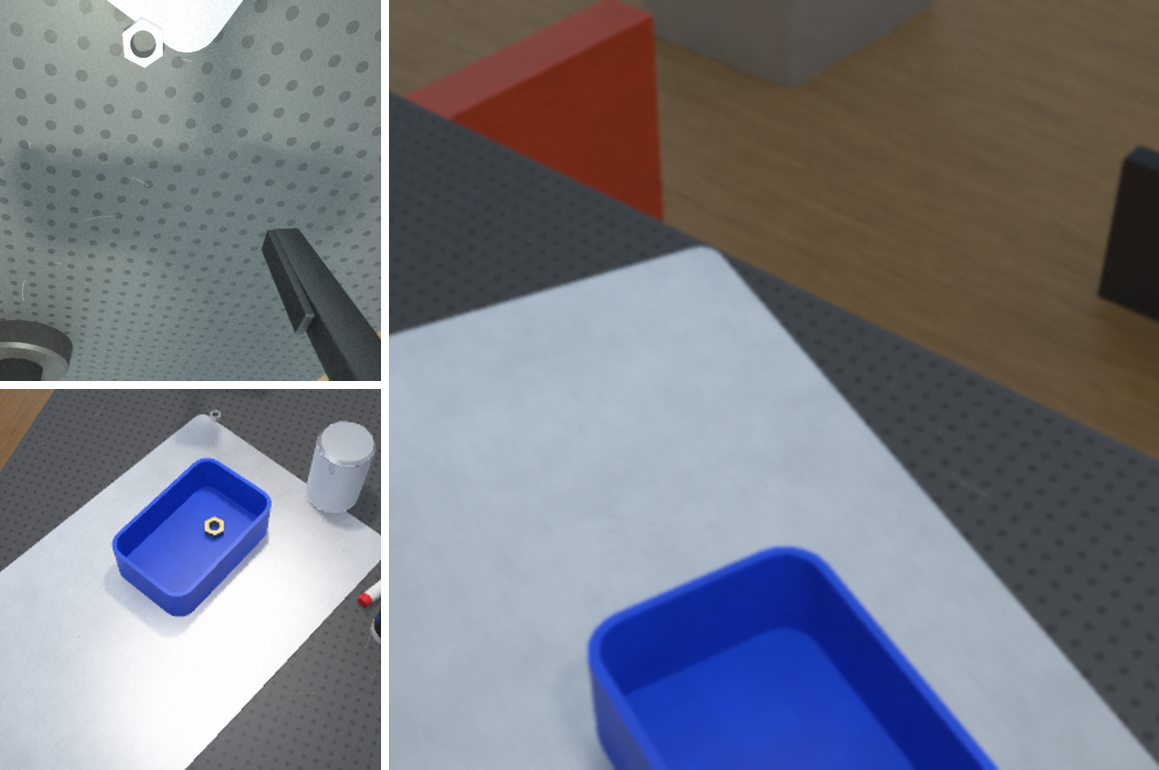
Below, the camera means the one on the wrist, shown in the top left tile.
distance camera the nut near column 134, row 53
~129 mm.

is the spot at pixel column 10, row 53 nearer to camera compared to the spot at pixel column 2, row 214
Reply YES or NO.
YES.

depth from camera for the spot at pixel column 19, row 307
~247 mm.

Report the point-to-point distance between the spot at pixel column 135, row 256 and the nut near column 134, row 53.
~143 mm.

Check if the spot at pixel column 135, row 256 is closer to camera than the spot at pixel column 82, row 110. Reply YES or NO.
NO.

